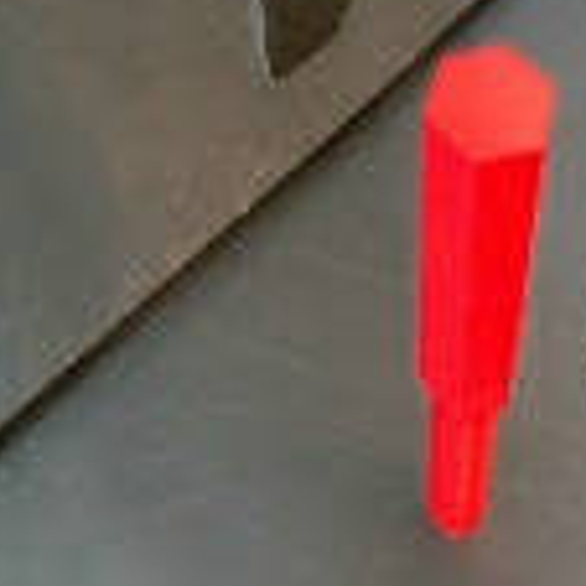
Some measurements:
If I'm looking through this camera, how far away is the point at column 64, row 474? A rough figure will do. Spell it out. Answer: twenty-two centimetres
The point at column 54, row 541 from the point at column 573, row 33, distance? A rough figure will do. Spell it out. Answer: twenty-two centimetres
If I'm looking through this camera, how far away is the point at column 515, row 510? A rough figure will do. Spell it out. Answer: twenty centimetres
Which is the far one, the point at column 235, row 246 or the point at column 490, row 339? Answer: the point at column 235, row 246
So how far away from us is the point at column 54, row 541 in this picture? A rough figure will do. Spell it out. Answer: twenty-one centimetres
